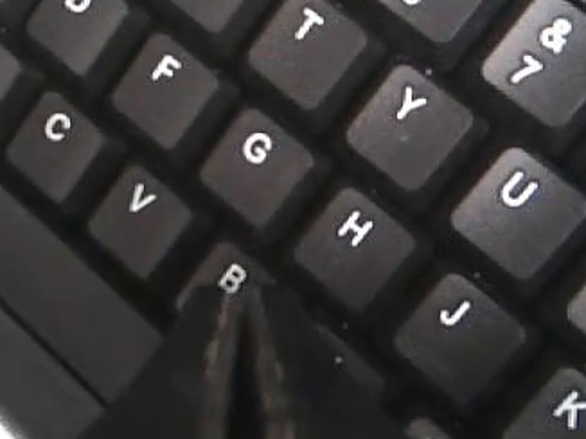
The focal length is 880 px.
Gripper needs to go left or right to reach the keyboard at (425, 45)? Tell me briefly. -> From what I can see, right.
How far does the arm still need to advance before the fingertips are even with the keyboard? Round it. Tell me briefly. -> The keyboard: 2 cm.
